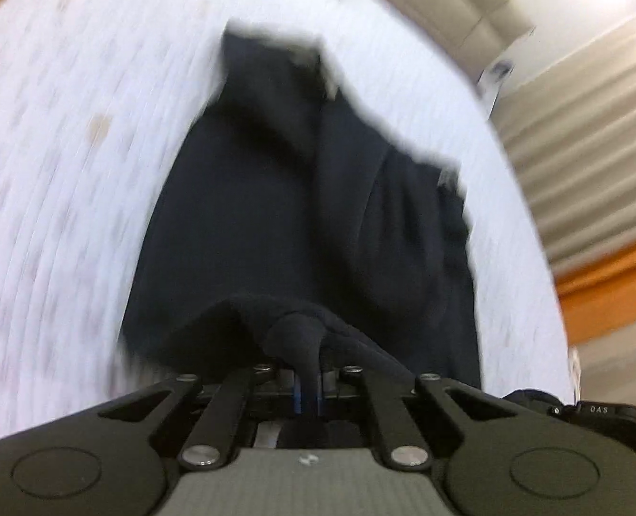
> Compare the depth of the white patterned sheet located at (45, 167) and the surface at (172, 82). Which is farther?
surface at (172, 82)
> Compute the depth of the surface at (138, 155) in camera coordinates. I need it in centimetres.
26.5
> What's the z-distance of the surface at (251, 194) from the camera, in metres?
0.312
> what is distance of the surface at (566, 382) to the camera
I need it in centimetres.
90.9
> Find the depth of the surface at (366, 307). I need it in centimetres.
33.1
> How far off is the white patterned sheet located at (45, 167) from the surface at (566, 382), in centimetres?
132.9
